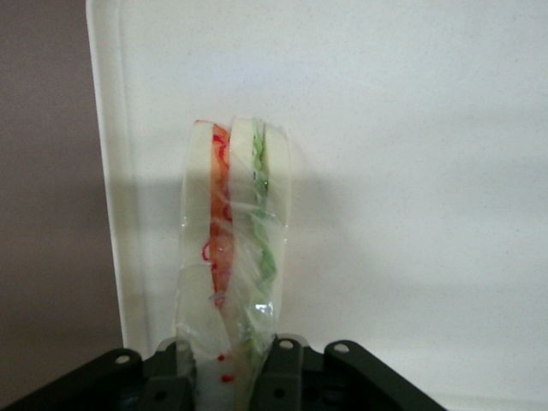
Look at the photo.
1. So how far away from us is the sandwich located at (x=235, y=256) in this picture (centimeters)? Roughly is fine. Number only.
17
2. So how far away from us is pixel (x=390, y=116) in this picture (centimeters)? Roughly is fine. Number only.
17
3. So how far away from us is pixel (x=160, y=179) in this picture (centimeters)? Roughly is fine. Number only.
19
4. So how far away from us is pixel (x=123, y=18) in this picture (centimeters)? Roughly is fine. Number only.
17
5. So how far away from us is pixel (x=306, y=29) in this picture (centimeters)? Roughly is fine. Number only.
17
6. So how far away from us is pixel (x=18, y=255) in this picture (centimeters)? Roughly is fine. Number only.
22
